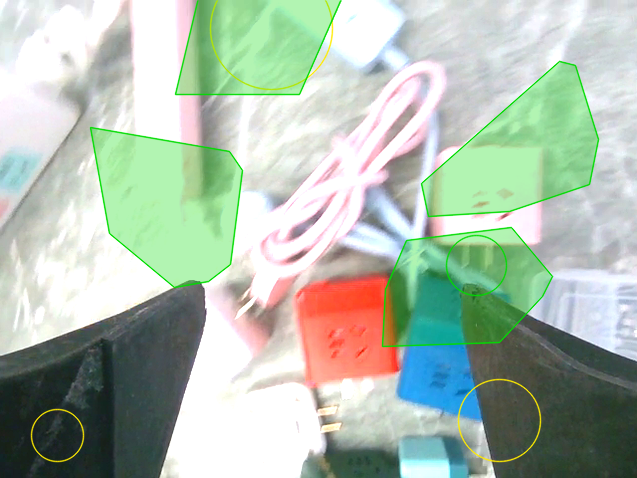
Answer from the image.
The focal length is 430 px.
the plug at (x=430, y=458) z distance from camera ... 11.4 inches.
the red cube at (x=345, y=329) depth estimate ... 10.6 inches.
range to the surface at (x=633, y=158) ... 11.8 inches.
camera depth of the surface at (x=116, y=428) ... 3.8 inches.
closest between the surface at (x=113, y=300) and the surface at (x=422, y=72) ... The surface at (x=422, y=72).
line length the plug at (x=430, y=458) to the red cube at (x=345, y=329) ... 4.4 inches.
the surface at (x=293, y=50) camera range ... 12.9 inches.
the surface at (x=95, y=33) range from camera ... 12.0 inches.
